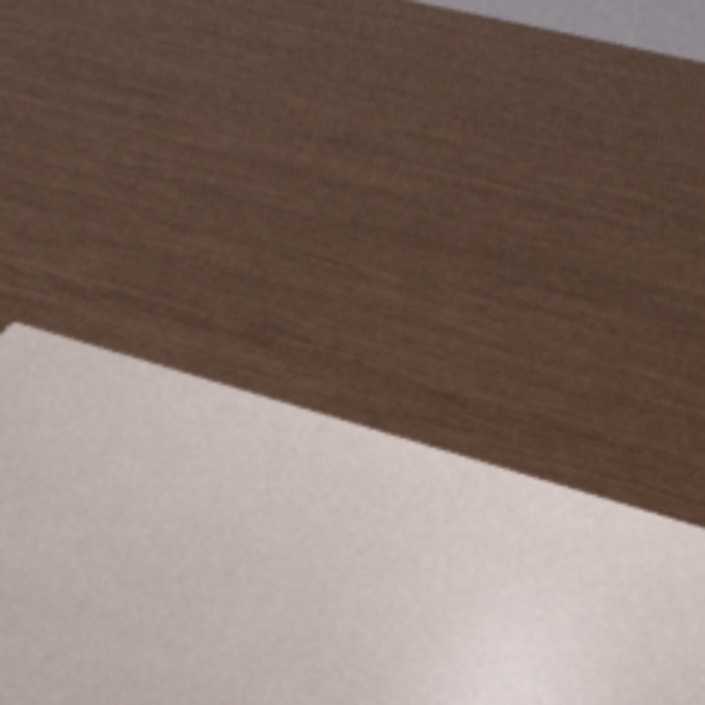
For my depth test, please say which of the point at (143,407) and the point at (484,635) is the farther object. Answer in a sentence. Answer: That's the point at (143,407).
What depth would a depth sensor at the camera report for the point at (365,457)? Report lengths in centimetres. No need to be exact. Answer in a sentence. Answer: The depth is 39 centimeters.
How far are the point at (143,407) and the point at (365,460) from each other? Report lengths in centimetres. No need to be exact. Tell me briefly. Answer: approx 8 centimeters
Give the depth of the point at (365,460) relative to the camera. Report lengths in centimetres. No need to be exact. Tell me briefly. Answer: Somewhere near 39 centimeters.
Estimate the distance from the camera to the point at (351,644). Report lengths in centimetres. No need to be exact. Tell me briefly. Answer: Looks like 31 centimeters.
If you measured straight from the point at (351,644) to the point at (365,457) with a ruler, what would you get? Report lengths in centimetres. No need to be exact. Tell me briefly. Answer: Looks like 9 centimeters.
